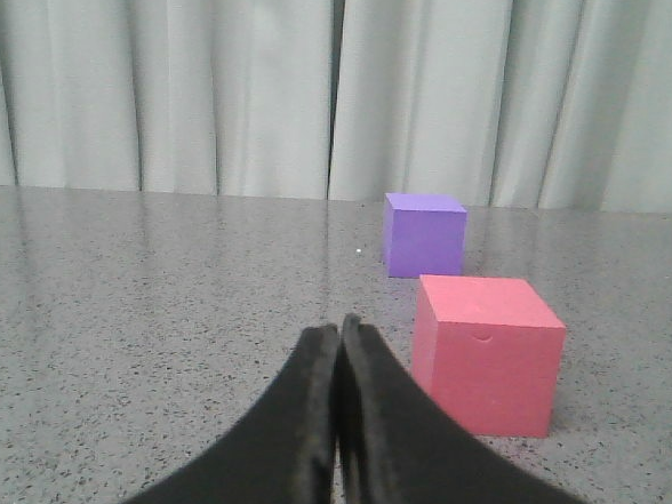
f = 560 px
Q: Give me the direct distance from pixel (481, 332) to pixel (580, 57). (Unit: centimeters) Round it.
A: 54 centimetres
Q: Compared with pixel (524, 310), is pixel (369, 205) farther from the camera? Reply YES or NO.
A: YES
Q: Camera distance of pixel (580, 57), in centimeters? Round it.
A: 67 centimetres
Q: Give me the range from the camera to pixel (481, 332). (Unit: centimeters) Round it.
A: 26 centimetres
